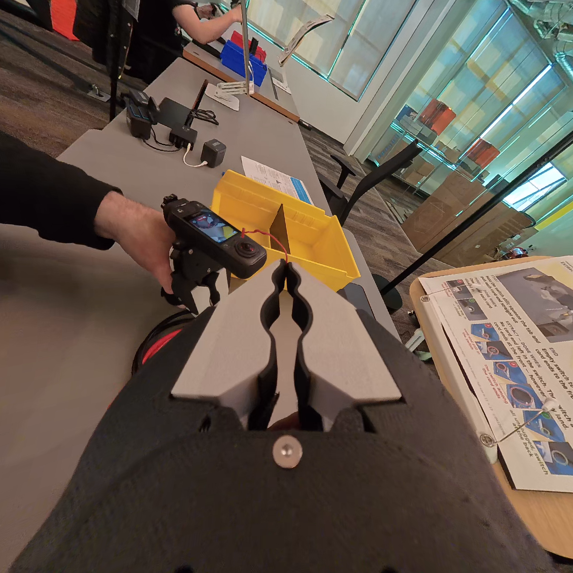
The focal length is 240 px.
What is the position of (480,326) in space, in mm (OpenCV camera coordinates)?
(269, 56, 334)

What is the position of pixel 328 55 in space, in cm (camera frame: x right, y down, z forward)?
(69.6, -380.7, 396.0)

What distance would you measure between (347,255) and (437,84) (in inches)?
218.45

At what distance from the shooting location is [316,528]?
0.04 metres

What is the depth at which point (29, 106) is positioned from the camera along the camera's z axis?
4.892 ft

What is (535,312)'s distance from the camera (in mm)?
326

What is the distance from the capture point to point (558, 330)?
11.86 inches

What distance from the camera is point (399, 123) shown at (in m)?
4.49

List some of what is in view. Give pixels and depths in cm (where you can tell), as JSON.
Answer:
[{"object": "printed instruction sheet", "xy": [511, 356], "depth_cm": 29.8}, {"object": "coil", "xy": [161, 341]}, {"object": "thin red wire tie", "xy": [257, 231]}, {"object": "yellow bin", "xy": [310, 248], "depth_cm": 65.2}]

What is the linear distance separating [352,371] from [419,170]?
6.09 meters

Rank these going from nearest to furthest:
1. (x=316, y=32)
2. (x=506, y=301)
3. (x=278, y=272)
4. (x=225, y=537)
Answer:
1. (x=225, y=537)
2. (x=278, y=272)
3. (x=506, y=301)
4. (x=316, y=32)

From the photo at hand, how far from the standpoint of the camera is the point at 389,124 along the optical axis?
4497 mm

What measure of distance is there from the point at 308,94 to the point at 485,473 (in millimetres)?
5459

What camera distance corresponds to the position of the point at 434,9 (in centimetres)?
355.8

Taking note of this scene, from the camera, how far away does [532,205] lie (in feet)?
13.86

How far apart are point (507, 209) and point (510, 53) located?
322.1 centimetres

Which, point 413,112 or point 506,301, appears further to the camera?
point 413,112

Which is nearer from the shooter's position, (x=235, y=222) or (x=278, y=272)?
(x=278, y=272)
